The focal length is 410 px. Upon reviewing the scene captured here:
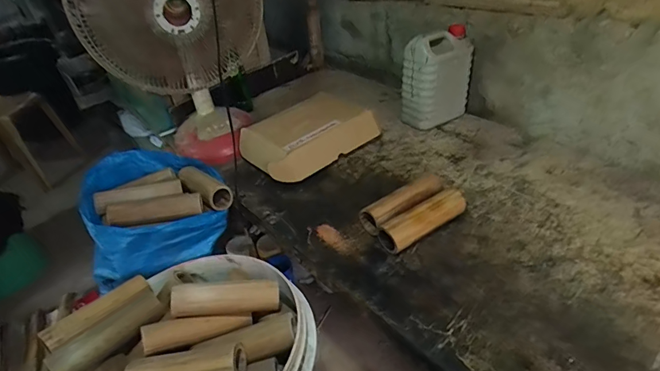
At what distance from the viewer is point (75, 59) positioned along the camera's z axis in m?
2.130

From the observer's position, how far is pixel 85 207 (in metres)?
0.889

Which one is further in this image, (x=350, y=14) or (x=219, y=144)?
(x=350, y=14)

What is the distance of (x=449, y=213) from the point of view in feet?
2.553

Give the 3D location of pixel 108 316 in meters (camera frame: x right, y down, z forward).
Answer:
(-0.382, 0.226, 0.710)

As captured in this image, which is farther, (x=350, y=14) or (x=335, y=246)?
(x=350, y=14)

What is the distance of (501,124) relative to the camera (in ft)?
3.558

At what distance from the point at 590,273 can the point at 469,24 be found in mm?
685

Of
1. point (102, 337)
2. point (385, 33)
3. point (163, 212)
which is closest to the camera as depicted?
point (102, 337)

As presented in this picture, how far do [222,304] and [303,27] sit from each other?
1272 millimetres

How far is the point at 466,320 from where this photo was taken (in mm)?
623

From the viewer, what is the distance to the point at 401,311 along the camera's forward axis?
25.50 inches

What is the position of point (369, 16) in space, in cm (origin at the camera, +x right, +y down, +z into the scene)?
(12.9, -54.8, 133.5)

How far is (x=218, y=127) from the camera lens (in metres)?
1.098

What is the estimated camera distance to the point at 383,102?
1.217m

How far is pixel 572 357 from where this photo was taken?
1.834 feet

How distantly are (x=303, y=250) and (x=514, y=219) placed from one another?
0.412 meters

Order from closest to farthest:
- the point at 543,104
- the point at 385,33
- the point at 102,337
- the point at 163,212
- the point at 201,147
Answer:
the point at 102,337 < the point at 163,212 < the point at 543,104 < the point at 201,147 < the point at 385,33

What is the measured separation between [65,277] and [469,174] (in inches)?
60.17

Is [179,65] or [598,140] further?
[179,65]

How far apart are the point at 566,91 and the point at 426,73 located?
32.0cm

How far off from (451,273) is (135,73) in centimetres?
91.0

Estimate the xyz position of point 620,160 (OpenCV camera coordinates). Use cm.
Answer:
(64.7, -5.6, 91.8)
